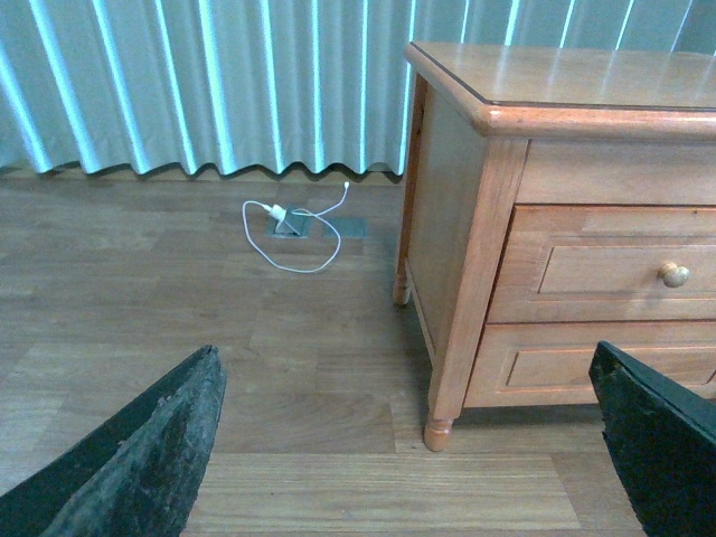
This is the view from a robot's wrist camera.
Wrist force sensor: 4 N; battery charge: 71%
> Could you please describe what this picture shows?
A wooden cabinet stands on a wood-look floor near a pale blue-green curtain, with a white cable plugged in at a floor outlet and two dark gripper fingers at the bottom edges.
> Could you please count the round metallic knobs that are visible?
There is one round knob visible.
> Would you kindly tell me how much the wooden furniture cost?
I'm afraid the photo can't tell me its price.
> How far into the scene is the white charger seen at (276, 210), counting from the camera (feet)? Answer in JSON.
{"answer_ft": 4.1}
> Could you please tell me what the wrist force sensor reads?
It reads 4 N.
